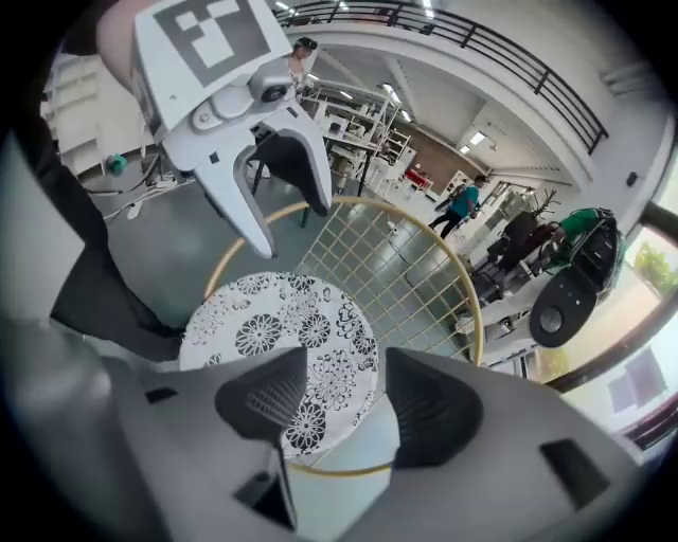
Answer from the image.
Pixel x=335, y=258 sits 124 centimetres from the camera.
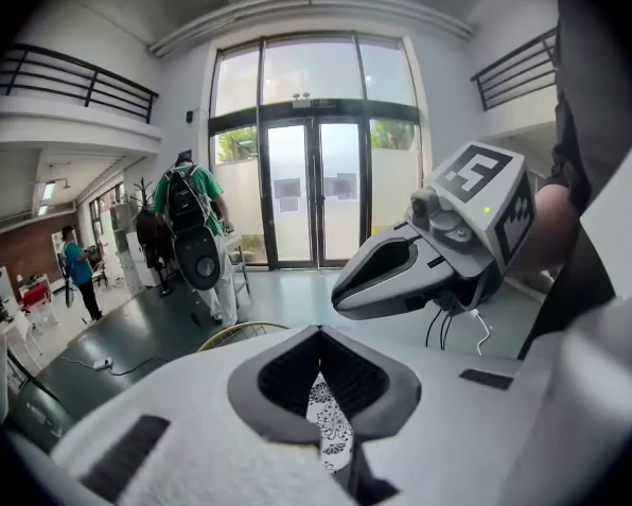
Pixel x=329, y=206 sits 229 centimetres from the camera.
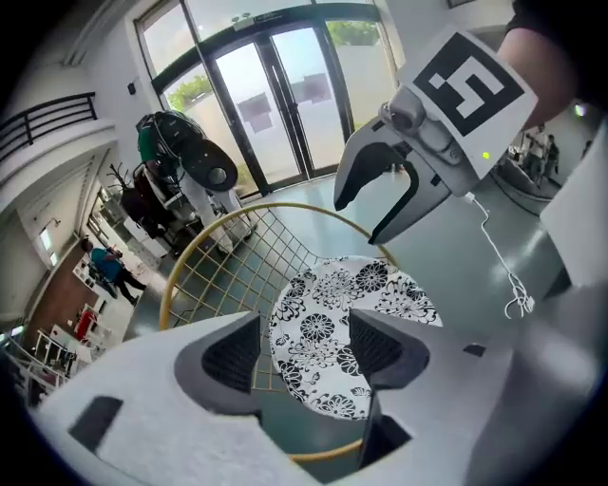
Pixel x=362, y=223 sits 110 centimetres from the camera.
